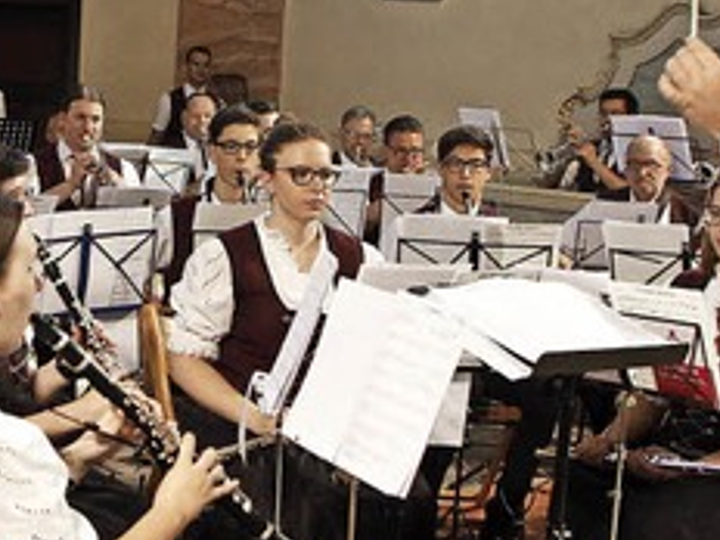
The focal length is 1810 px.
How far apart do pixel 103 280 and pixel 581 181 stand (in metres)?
5.25

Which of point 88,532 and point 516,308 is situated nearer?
point 88,532

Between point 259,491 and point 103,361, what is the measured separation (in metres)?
0.87

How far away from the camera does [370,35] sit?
12172 millimetres

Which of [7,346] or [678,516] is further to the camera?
[678,516]

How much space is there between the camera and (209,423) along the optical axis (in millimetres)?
4634

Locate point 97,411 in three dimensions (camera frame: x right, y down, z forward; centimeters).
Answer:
(-54, 29, 373)

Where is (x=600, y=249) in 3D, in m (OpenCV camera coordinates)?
(0.85, -0.07, 6.65)

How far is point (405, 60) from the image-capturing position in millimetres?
12044

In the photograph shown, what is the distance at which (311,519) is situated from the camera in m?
4.30

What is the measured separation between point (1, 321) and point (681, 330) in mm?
1612

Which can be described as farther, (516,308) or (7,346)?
(516,308)

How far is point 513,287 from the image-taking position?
3.77m

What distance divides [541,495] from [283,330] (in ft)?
6.78

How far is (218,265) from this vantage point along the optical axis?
475cm

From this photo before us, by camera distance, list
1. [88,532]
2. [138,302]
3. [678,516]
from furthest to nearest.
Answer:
[138,302] → [678,516] → [88,532]

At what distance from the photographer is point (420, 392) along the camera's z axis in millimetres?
3256

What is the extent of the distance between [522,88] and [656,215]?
4711mm

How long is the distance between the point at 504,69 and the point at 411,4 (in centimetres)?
83

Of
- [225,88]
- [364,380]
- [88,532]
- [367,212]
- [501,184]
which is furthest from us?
[225,88]

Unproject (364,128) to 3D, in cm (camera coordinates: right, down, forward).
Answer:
(2, -68, 879)

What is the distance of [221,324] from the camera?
4747 millimetres

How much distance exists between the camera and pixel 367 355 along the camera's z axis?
11.0 feet
